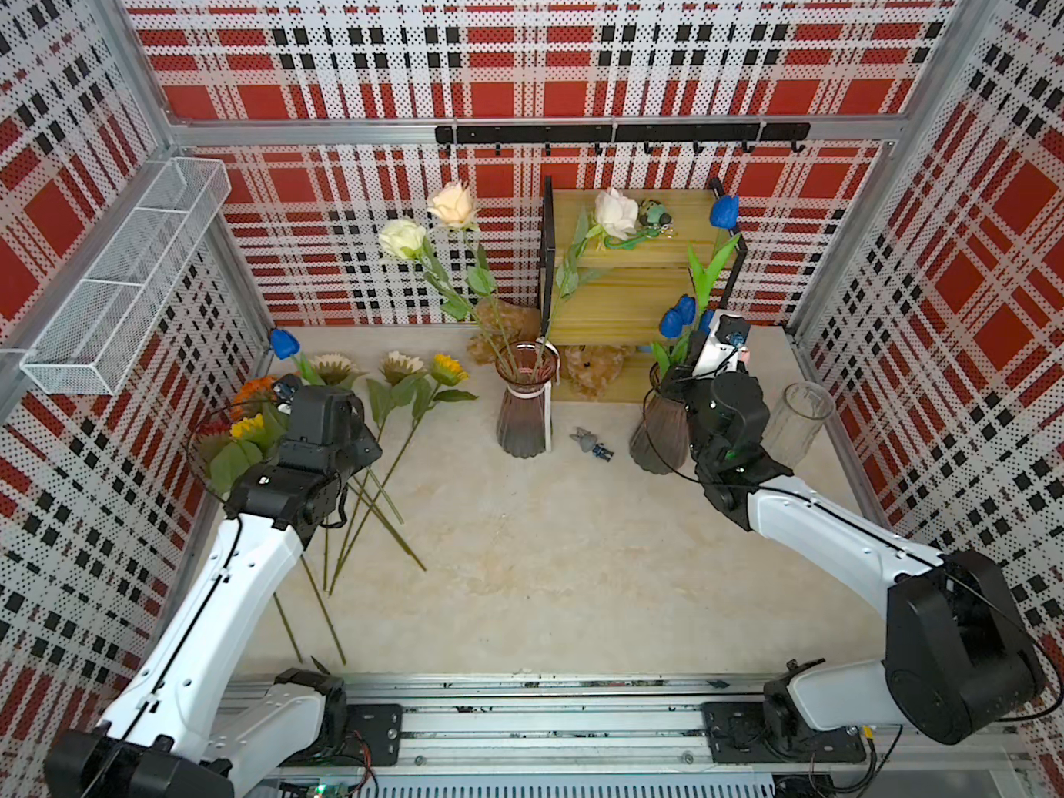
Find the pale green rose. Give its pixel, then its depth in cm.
(404, 237), 80.2 cm
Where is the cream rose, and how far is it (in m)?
(453, 202), 0.778 m
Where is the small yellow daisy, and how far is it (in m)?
(258, 420), 1.013 m
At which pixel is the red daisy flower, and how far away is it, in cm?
(209, 437), 100.8 cm
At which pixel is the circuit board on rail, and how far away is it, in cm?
(292, 793), 73.3 cm
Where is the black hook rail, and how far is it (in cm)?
(697, 134), 91.1 cm
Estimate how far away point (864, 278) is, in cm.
106.8
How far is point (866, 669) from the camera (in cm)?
52.9
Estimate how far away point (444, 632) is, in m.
0.841
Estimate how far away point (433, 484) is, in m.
0.996
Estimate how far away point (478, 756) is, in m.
0.742
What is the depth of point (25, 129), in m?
0.666
